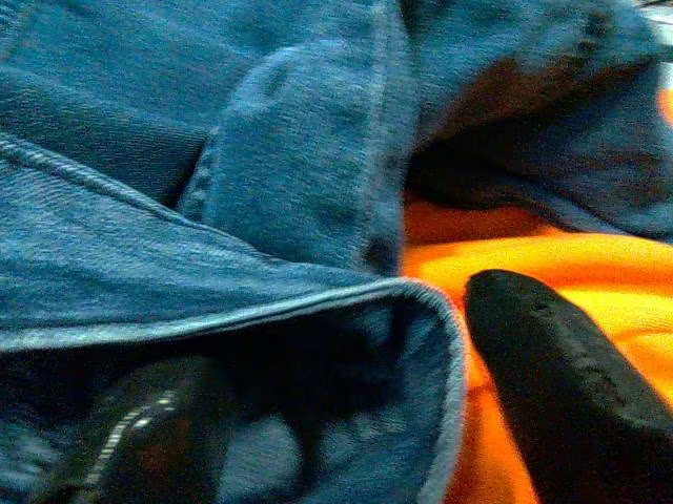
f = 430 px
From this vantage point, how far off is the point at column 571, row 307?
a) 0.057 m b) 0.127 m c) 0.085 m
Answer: c
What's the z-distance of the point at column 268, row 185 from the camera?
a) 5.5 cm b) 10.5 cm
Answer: b
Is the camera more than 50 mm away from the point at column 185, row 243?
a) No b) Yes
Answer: b
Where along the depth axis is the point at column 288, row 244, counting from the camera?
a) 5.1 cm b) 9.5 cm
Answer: b
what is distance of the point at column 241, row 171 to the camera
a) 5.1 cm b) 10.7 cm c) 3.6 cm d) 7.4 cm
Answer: b
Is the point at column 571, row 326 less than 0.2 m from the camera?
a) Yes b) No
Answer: a
